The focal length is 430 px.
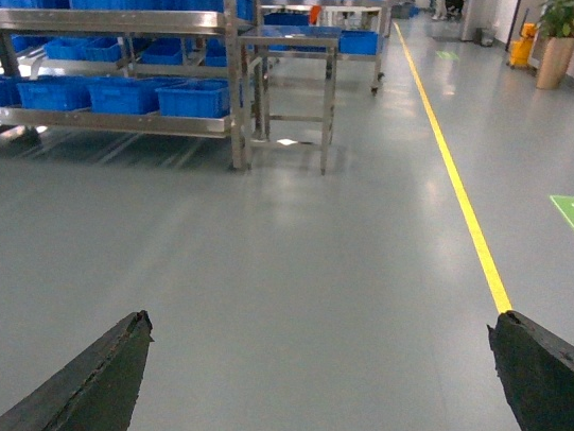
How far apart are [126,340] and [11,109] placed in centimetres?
299.8

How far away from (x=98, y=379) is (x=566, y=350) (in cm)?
9.4

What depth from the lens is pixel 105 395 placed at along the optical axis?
0.077 meters

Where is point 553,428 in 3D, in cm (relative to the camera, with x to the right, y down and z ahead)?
(5.1, 4.1, 8.1)

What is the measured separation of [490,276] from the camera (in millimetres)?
1755

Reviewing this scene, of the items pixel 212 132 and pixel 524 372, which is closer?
pixel 524 372

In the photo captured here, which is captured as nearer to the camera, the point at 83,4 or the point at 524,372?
the point at 524,372

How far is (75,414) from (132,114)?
2617 millimetres

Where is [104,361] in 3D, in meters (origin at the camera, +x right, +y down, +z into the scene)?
(-0.034, 0.027, 0.078)

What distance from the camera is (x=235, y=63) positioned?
232.7 cm

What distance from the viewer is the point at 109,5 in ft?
7.306

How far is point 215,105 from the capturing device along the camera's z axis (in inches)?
93.76

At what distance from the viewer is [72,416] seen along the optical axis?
0.068 metres

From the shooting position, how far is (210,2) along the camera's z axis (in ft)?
8.375

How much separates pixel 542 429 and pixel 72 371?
9.1 centimetres

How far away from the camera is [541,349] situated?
85 mm

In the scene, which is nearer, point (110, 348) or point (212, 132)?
point (110, 348)

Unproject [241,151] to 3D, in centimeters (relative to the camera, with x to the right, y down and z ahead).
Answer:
(-27.9, -39.2, 261.8)

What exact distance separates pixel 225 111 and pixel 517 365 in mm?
2573

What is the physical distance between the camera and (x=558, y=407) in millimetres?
80

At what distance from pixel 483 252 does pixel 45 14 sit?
8.184 feet
